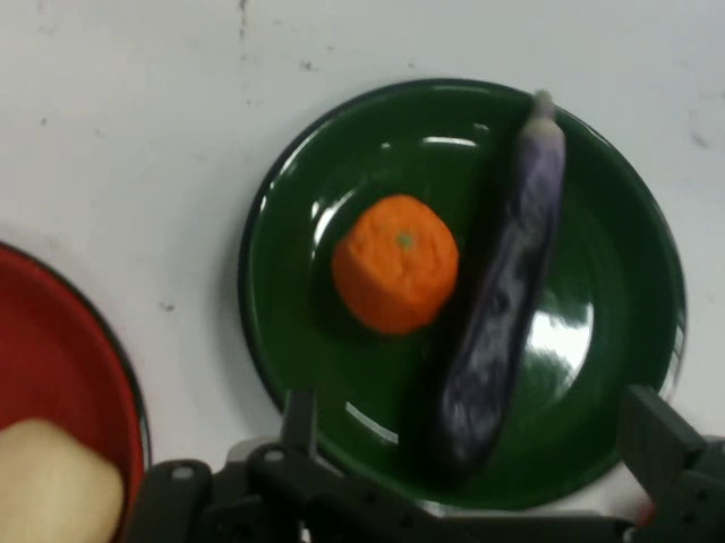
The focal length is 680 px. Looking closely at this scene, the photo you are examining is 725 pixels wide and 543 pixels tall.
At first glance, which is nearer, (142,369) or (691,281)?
(142,369)

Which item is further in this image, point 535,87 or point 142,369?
point 535,87

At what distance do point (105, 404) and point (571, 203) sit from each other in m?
0.26

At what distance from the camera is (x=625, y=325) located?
0.36 meters

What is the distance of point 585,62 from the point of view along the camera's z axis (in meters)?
0.42

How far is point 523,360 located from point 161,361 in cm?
18.3

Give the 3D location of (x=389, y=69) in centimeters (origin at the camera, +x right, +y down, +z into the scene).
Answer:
(1.5, -11.9, 40.6)

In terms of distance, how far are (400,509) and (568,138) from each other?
1.008 ft

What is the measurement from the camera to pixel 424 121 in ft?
1.25

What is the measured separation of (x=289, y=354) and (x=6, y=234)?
0.531 ft

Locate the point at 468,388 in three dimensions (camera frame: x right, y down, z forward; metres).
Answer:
(0.047, 0.053, 0.310)

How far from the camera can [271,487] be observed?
0.12m

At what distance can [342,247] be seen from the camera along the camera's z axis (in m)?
0.33

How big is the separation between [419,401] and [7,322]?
0.20 m

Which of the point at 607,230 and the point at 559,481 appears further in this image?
the point at 607,230

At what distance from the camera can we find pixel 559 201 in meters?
0.34

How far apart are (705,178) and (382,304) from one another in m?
0.21

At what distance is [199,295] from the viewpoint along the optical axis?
35.4 cm

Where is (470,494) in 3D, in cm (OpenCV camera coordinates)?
(4.8, 10.0, 30.7)

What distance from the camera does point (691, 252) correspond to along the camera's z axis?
0.38 m

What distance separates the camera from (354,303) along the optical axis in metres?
0.33
